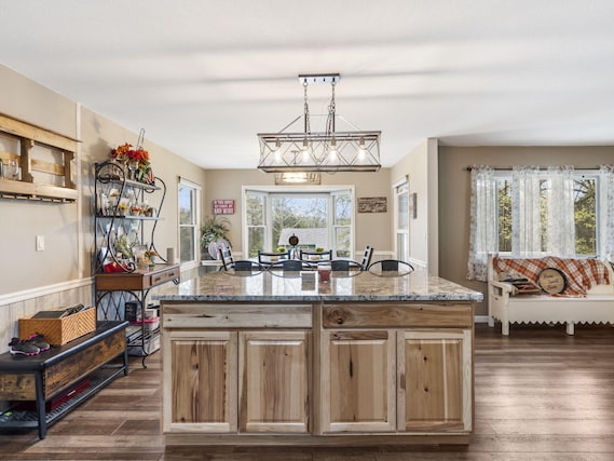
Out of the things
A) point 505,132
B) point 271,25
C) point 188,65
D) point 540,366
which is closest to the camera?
point 271,25

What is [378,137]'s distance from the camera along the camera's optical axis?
10.2ft

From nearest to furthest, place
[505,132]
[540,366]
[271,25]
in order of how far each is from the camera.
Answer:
1. [271,25]
2. [540,366]
3. [505,132]

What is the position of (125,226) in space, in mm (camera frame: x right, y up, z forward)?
(-1875, 44, 4229)

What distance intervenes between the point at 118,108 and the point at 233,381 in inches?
107

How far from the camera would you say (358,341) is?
2.28 m

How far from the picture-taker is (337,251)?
24.3 feet

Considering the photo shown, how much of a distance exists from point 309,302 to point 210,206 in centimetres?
517

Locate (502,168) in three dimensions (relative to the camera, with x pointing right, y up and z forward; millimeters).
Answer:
(2585, 812, 5238)

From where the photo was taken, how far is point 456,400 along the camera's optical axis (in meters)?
2.27

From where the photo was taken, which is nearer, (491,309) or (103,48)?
(103,48)

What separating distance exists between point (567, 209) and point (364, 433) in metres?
4.42

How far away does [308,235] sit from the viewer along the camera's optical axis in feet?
24.2

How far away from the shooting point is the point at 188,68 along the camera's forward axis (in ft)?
9.11

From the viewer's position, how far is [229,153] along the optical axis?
19.0 feet

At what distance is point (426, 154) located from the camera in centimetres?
487

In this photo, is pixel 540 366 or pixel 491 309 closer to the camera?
pixel 540 366

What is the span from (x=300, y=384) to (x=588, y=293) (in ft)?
14.4

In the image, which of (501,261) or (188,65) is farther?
(501,261)

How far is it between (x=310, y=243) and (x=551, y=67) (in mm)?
5138

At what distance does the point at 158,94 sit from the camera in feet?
10.8

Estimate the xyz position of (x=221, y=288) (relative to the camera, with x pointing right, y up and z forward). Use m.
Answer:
(-0.52, -0.36, 2.50)

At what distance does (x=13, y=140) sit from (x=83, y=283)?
130 centimetres
